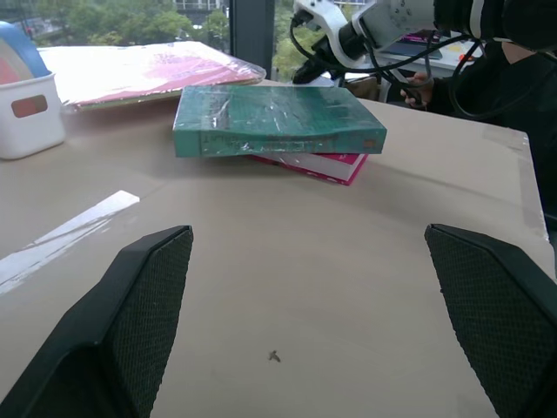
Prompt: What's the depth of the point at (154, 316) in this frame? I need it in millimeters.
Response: 73 millimeters

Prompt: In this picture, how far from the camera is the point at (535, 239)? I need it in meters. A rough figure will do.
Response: 0.33 meters

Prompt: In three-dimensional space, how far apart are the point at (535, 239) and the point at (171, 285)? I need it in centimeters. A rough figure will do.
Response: 37 centimeters

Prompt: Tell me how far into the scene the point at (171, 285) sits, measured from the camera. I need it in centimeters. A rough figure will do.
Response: 8 centimeters

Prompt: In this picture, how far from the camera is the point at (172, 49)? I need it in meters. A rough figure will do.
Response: 0.67 meters

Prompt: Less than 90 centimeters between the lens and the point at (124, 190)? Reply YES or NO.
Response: YES

